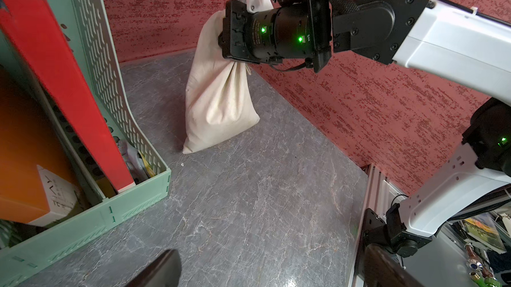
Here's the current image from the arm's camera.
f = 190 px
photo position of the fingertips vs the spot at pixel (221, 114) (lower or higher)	lower
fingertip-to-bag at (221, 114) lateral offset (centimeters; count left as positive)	8.7
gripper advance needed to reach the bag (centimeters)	26.1
